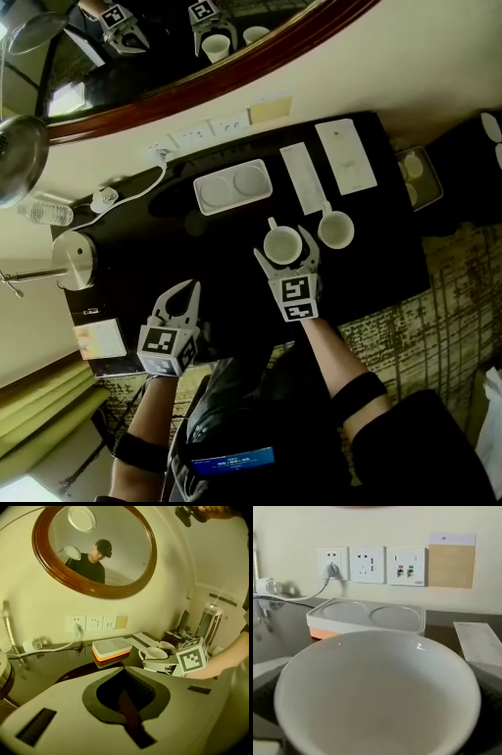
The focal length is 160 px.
Operator: depth check: the surface at (406, 709) beyond the surface at (474, 590)?
(1) No
(2) Yes
Robot: 1
Operator: Check: the cup near (378, 689) nearer than 200 millimetres to camera?
(1) No
(2) Yes
Robot: 2
Operator: From where this photo was taken, how far away is the surface at (490, 523)?
(1) 241 millimetres
(2) 147 millimetres
Robot: 1
Operator: What's the range from the camera to the surface at (349, 523)?
(1) 326 millimetres
(2) 35 millimetres
(3) 154 millimetres
(4) 73 millimetres
Robot: 1
Operator: am i right that the surface at (435, 579) is further from camera than the surface at (333, 682)
(1) No
(2) Yes
Robot: 2
Operator: What is the depth value of the surface at (275, 552)?
(1) 215 millimetres
(2) 306 millimetres
(3) 436 millimetres
Robot: 3
Operator: Estimate the real-world distance between the cup near (378, 689) and the surface at (490, 523).
(1) 157 millimetres
(2) 239 millimetres
(3) 363 millimetres
(4) 553 millimetres
Robot: 3
Operator: how far the surface at (435, 579) from the surface at (349, 523)
(1) 246 millimetres
(2) 120 millimetres
Robot: 1
